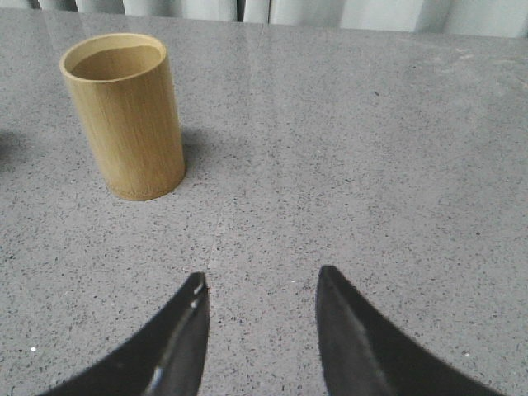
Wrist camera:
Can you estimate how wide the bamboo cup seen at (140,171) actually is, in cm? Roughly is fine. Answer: 8
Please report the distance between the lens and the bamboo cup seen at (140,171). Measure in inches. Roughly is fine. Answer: 14
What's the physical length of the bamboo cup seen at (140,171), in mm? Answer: 146
